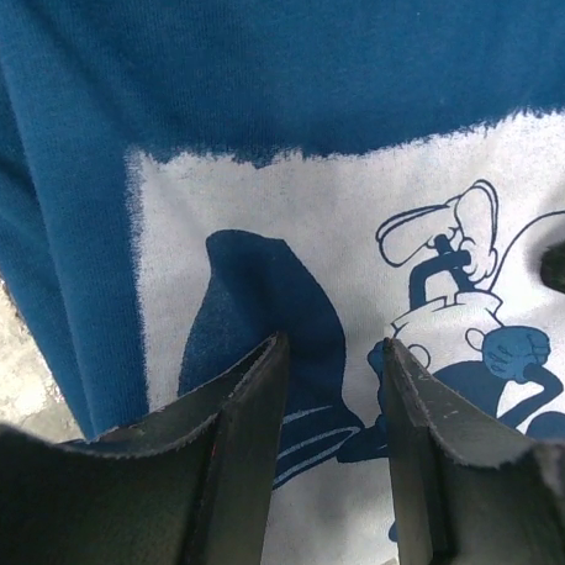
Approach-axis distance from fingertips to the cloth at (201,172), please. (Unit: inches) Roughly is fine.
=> 1 inch
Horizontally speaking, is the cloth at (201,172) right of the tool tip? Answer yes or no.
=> No
